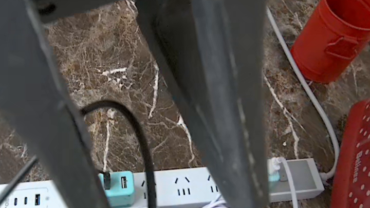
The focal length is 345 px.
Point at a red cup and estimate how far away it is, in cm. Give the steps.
Location: (339, 30)
Endpoints: (313, 12), (359, 53)
Size in the image = √((359 − 313)² + (53 − 12)²) = 62 px
Physical size ≈ 8.6 cm
Depth = focal length × physical size / size in the image = 345 × 8.6 / 62 = 47.9 cm
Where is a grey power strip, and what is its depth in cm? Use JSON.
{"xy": [175, 188], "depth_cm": 42.3}
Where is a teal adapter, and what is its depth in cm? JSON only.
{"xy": [120, 188], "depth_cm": 36.6}
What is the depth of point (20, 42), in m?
0.061
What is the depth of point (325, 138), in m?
0.518
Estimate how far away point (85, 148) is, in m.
0.070
